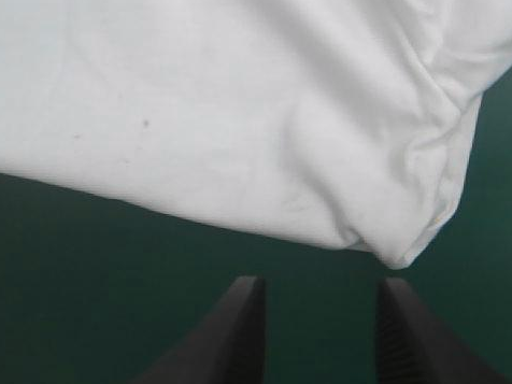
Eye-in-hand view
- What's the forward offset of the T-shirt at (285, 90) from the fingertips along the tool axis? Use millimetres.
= 92
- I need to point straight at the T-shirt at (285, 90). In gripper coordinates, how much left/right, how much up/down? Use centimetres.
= left by 1.2 / up by 3.3
